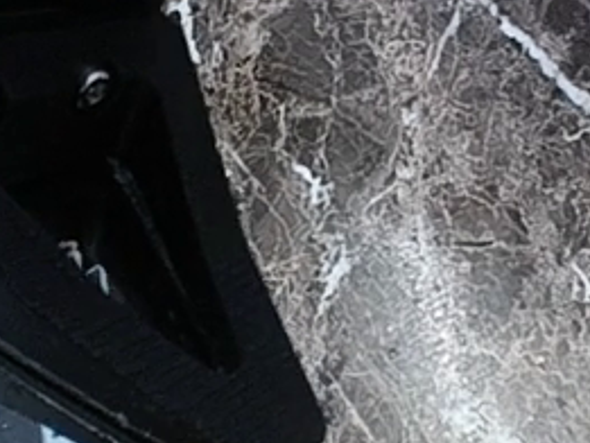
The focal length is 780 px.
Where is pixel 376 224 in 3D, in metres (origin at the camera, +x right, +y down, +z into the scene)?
(0.034, 0.002, 0.325)

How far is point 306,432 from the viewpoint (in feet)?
0.331

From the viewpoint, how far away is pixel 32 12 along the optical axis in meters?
0.114

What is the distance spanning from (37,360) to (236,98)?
320mm

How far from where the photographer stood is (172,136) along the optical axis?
0.120m

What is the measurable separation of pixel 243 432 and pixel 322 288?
23.8cm

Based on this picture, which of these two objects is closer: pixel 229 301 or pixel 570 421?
pixel 229 301

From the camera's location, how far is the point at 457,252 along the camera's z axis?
0.298 metres

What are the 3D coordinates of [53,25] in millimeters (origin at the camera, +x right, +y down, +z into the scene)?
(-38, -30, 115)

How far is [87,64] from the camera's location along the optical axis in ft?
0.375

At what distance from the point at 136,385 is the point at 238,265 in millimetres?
28

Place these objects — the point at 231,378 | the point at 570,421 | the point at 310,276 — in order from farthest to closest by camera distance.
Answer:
the point at 310,276, the point at 570,421, the point at 231,378

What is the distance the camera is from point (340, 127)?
353mm

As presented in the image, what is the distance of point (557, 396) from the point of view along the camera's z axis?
256 millimetres

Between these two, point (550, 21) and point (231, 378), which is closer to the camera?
point (231, 378)

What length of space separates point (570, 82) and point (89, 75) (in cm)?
22.1

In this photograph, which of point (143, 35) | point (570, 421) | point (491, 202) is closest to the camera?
point (143, 35)

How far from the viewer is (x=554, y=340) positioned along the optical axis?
0.262 m

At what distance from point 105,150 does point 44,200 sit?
0.013m

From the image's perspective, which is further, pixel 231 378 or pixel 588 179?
pixel 588 179

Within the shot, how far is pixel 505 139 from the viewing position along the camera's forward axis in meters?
0.297

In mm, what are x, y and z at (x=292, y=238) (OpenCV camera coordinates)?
(-1, 8, 352)

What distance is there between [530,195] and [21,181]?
211mm
